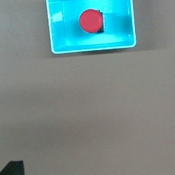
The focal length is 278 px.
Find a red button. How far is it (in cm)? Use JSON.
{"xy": [91, 21], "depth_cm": 45.8}
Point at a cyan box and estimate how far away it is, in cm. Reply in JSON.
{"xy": [56, 34], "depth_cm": 49.8}
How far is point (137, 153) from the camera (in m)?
0.557
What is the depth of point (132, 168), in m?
0.560
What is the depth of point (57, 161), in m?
0.564
